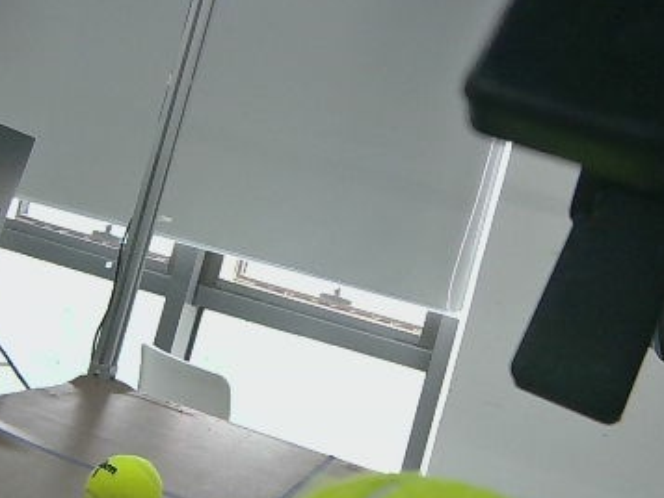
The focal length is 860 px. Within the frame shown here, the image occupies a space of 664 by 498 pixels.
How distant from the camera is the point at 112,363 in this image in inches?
53.12

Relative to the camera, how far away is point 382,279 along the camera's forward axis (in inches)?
99.48

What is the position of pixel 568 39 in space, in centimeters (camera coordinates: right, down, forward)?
(2.4, -2.1, 8.7)

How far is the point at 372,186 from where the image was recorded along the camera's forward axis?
253.4cm

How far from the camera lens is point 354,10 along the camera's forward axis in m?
2.551

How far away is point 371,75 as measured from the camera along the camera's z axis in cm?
253.8

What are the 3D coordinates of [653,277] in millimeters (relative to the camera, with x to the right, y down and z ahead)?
(62, 6, 168)

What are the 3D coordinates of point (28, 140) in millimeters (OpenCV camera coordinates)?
(-469, -168, 1328)

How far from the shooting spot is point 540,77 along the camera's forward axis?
8.7 cm

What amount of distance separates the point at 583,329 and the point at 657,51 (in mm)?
91

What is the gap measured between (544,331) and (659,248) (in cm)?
2.8

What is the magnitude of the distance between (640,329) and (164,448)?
98.3 cm

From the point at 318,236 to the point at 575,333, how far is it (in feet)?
7.856

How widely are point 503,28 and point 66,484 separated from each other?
2.824 feet

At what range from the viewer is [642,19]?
0.086 m

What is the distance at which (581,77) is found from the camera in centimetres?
8.6

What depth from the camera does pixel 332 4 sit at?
2.561m
